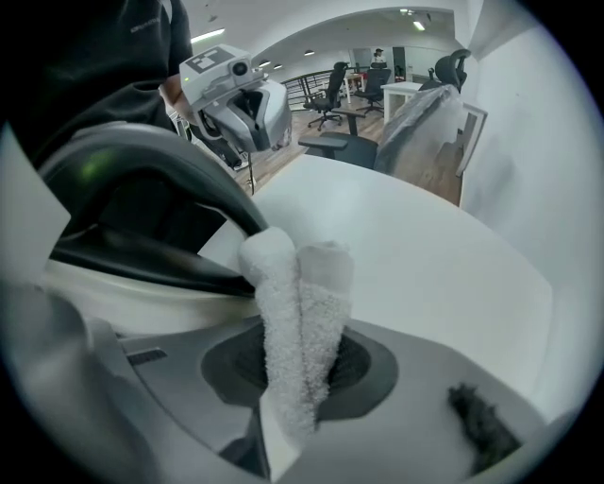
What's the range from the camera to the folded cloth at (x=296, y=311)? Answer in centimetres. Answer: 7.5 centimetres
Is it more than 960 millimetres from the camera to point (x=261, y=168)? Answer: yes
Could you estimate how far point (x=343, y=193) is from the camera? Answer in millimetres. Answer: 232 millimetres
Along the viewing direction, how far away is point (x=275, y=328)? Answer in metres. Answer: 0.073 metres
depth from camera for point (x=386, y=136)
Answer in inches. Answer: 21.4 inches
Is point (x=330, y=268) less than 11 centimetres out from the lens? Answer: yes
